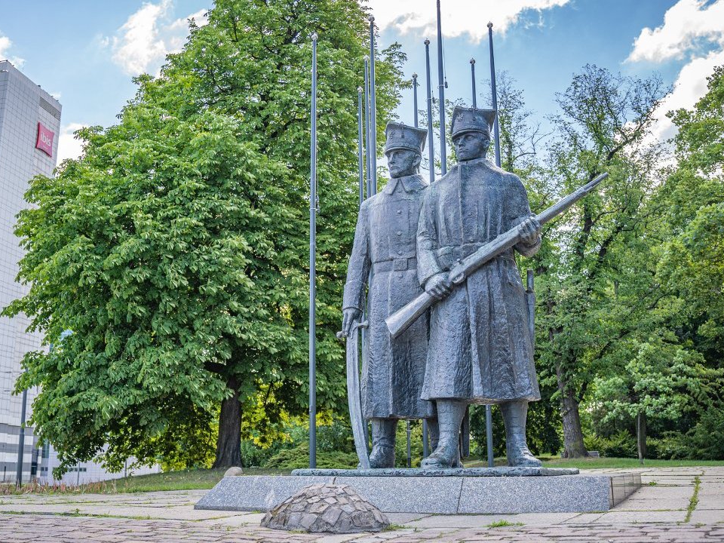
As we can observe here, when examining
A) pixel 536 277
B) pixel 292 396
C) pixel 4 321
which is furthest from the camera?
pixel 4 321

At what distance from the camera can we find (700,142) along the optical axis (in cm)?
2679

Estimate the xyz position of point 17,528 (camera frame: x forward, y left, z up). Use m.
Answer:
(5.72, 2.75, -2.05)

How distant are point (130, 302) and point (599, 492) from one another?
11.5m

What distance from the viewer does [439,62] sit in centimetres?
1068

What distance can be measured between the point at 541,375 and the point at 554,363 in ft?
6.22

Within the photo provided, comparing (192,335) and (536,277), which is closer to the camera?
(192,335)

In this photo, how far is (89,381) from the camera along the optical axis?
49.6ft

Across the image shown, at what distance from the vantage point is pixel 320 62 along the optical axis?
63.4 feet

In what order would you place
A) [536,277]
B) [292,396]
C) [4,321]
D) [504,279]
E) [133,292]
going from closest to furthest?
1. [504,279]
2. [133,292]
3. [292,396]
4. [536,277]
5. [4,321]

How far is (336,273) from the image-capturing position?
1809cm

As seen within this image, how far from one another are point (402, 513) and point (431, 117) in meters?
5.05

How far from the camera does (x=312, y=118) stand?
11.0 m

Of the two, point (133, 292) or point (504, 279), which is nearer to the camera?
point (504, 279)

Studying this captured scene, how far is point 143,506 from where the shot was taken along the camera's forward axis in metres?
8.21

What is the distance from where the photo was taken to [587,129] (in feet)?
85.3

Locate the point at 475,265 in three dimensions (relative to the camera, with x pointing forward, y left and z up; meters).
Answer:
(7.19, -1.10, 0.06)

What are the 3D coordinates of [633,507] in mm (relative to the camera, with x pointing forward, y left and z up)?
(6124, -2211, -1922)

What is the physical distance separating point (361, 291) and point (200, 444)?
564 inches

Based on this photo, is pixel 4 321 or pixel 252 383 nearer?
pixel 252 383

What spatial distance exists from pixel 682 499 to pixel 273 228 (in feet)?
41.4

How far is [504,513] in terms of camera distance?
611 cm

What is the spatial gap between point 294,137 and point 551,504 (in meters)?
13.9
